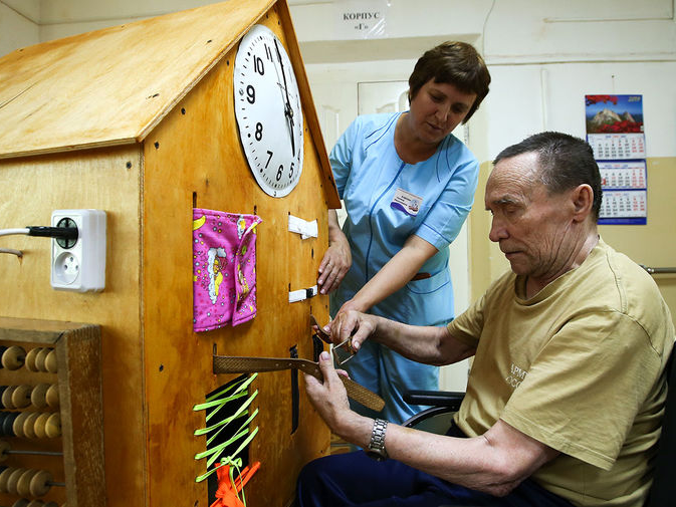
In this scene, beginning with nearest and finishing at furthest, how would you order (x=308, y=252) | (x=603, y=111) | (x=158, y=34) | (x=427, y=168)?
(x=158, y=34), (x=308, y=252), (x=427, y=168), (x=603, y=111)

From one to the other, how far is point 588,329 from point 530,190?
33 cm

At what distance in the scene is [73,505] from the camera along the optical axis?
0.60 meters

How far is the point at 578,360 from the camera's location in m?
0.83

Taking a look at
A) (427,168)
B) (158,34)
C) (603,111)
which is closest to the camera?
(158,34)

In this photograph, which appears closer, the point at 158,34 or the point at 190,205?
the point at 190,205

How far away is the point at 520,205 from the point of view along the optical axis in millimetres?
994

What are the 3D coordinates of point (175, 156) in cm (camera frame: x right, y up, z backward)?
(-26, 15, -69)

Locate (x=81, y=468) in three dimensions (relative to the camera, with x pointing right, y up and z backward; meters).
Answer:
(-0.35, -0.30, -0.61)

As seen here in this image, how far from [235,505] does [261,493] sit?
19 cm

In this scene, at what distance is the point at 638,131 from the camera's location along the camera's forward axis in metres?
2.82

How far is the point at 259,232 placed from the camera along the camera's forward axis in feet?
3.25

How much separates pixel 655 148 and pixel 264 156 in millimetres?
3005

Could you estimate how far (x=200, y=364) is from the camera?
30.2 inches

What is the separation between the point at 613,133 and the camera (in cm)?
283

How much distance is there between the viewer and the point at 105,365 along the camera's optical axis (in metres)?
0.64

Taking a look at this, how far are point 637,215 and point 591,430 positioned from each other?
2620 millimetres

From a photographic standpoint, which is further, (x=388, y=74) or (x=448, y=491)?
(x=388, y=74)

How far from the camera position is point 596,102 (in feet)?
9.28

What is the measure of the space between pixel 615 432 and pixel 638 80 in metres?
2.92

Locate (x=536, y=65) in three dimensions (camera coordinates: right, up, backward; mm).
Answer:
(1336, 1261, -2837)

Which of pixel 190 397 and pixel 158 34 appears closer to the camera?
pixel 190 397

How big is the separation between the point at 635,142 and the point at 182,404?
3.24 metres
